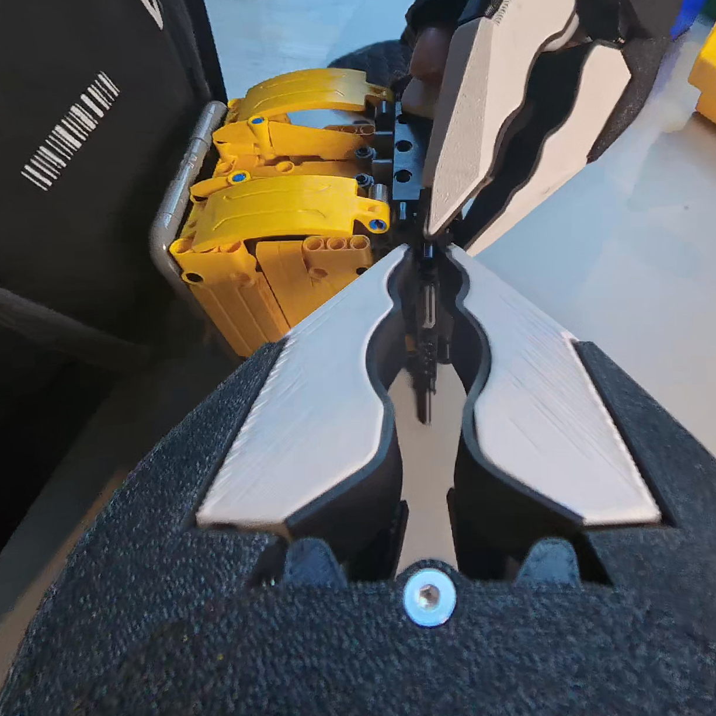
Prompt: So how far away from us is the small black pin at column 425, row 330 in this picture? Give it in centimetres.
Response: 14

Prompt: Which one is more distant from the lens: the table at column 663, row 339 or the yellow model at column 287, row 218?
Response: table

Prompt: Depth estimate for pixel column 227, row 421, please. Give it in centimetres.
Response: 8

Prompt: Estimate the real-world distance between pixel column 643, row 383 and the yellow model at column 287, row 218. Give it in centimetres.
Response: 19

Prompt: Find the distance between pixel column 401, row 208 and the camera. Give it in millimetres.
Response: 146

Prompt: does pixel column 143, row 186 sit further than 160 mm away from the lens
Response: Yes.

